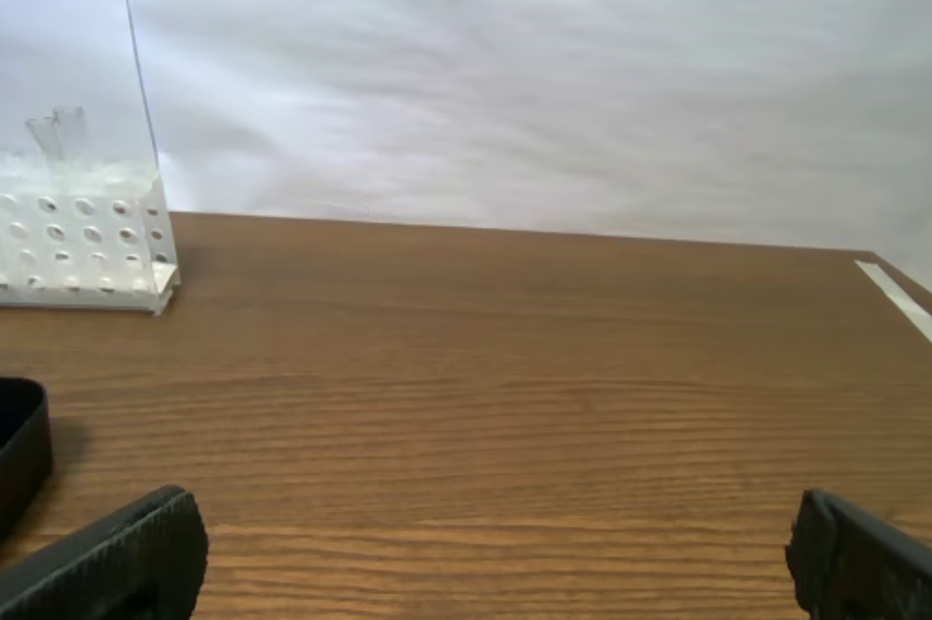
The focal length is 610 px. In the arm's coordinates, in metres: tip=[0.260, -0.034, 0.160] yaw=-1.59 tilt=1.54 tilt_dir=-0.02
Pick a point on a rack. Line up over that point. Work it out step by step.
Rack: pixel (34, 231)
Going straight down, the gripper lands: below the image
Error right in the image ≈ -0.297 m
Error up in the image ≈ 0.297 m
Image right, in the arm's axes = (cos(yaw), sin(yaw)) = (cos(-1.59), sin(-1.59)) = (-0.019, -1.000)
Image up, in the arm's axes = (-sin(yaw), cos(yaw)) = (1.000, -0.019)
Move = error right * image right + error up * image up = -0.297 * (-0.019, -1.000) + 0.297 * (1.000, -0.019) = (0.303, 0.291) m
Target = tip + move = (0.260, -0.034) + (0.303, 0.291) = (0.563, 0.257) m
Length of the move = sqrt(0.303^2 + 0.291^2) = 0.420 m
Lined up before moving (within 0.02 m)? 0.420 >= 0.02, so no
